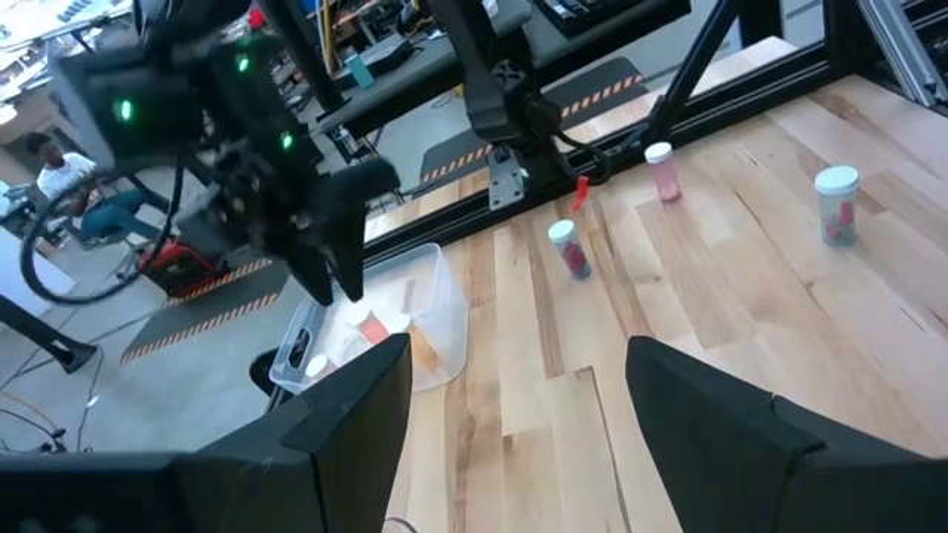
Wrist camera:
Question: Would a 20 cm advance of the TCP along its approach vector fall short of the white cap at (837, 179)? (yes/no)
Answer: yes

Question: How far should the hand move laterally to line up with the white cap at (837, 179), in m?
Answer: right 0.26 m

